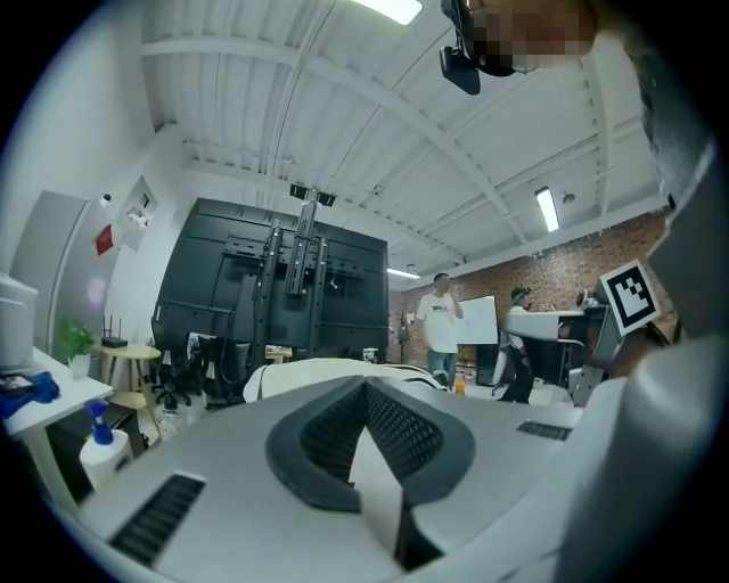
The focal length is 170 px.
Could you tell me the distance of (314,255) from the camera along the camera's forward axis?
79.7 cm

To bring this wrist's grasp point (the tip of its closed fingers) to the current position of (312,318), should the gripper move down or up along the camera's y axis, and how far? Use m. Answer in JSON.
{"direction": "down", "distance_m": 0.066}

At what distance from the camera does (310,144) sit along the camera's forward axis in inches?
59.75

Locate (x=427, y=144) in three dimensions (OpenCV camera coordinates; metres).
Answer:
(0.699, -1.588, 1.477)

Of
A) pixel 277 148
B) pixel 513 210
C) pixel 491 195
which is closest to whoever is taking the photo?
pixel 277 148

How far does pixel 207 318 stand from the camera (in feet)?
1.91

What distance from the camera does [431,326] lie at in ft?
6.47

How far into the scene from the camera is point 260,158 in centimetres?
161.1

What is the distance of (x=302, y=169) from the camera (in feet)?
6.06

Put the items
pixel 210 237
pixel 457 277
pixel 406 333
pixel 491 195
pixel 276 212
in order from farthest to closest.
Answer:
pixel 406 333 > pixel 457 277 > pixel 491 195 > pixel 276 212 > pixel 210 237

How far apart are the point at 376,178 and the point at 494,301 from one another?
9.664 feet

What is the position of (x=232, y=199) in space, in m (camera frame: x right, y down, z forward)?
(-2.115, -1.457, 2.205)

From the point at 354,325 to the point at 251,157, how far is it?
7.682ft

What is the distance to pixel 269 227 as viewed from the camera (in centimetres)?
81.3

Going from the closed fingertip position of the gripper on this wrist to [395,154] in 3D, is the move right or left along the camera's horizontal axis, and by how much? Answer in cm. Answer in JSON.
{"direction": "right", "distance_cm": 36.2}

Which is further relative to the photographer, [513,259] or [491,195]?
[513,259]

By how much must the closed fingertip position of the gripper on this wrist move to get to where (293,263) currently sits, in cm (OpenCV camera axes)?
(-32.5, -17.1, 63.1)

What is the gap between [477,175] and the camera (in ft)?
5.31

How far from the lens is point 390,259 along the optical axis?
4.51 meters

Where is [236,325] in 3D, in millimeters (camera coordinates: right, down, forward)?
(-538, 151, 624)

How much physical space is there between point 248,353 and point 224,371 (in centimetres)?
31.3

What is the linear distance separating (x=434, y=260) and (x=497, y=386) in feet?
10.82

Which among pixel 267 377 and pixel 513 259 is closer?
pixel 267 377

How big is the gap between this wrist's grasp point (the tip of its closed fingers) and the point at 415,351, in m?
5.32

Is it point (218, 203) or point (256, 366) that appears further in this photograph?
point (218, 203)

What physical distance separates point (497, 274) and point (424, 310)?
2.62 meters

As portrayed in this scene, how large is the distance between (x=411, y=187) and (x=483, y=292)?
2.92 metres
